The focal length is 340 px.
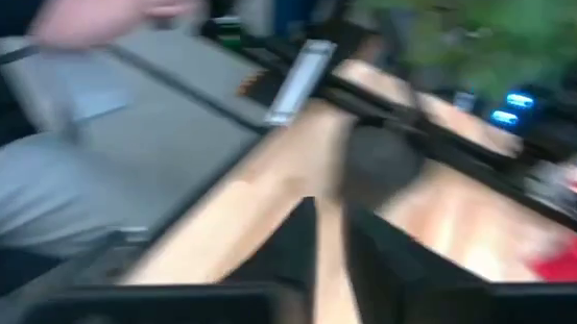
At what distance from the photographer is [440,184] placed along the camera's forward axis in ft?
1.710

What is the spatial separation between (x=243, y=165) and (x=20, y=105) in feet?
0.995

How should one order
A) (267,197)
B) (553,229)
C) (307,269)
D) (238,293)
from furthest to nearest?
1. (553,229)
2. (267,197)
3. (307,269)
4. (238,293)

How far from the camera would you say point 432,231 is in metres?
0.458

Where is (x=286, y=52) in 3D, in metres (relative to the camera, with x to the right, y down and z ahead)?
(-0.004, -0.213, 0.658)

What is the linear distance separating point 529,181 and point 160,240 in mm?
549

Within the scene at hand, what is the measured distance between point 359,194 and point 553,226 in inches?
12.89

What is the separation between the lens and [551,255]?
46.3 centimetres

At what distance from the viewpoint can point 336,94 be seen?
0.604 metres

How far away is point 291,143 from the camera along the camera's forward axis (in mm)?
525

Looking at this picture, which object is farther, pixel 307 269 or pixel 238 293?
pixel 307 269

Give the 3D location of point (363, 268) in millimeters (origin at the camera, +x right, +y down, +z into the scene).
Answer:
(19, 27, 87)

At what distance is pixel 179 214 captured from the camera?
411 millimetres

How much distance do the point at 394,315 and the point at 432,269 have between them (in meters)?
0.012

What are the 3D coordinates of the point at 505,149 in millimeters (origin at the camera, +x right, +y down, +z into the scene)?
(385, -22, 584)

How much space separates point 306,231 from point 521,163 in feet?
1.965

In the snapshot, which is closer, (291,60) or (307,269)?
(307,269)

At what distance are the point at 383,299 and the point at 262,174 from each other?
15.91 inches

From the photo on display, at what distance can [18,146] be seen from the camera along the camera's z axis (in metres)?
0.452

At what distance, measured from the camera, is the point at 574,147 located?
44.5 cm

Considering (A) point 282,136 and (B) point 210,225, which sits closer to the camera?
(B) point 210,225

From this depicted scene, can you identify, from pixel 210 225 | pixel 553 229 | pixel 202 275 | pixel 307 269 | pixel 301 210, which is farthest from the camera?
pixel 553 229

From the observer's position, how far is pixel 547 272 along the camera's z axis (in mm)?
443
